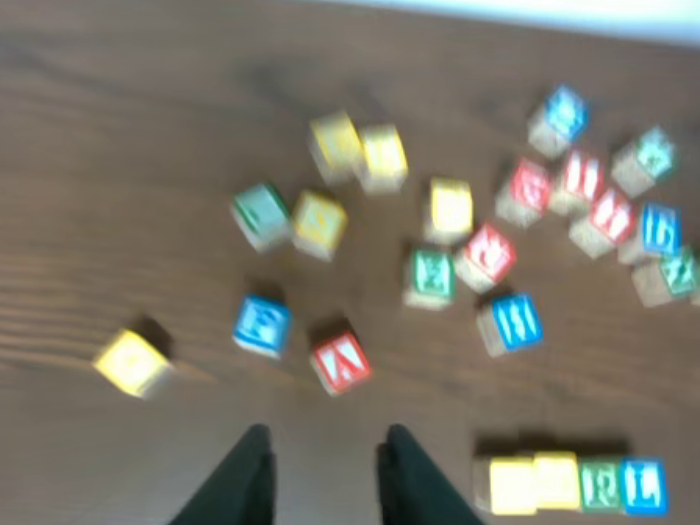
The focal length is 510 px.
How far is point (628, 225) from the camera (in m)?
0.390
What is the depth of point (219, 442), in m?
0.343
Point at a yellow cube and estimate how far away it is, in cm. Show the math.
Pixel: (128, 361)
Opposite edges: (110, 345), (152, 382)
Span in the image = sqrt((152 - 110)^2 + (382 - 345)^2) = 56 px
Actual span: about 3.6 cm
Distance = focal length * actual span / span in the image = 510 * 3.6 / 56 = 32.8 cm
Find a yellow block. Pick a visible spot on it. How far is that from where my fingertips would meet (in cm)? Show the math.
Where the fingertips would meet: pixel (317, 453), depth: about 9.5 cm
Yellow block: pixel (557, 467), depth: about 33.3 cm
Ahead = object depth - fingertip depth = 33.3 - 9.5 = 23.8 cm
Right of the fingertips: about 15.6 cm
Down from the fingertips: about 9.4 cm
Distance = sqrt(ahead^2 + right^2 + down^2) = sqrt(23.8^2 + 15.6^2 + 9.4^2) = 30.0 cm
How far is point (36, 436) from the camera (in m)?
0.332
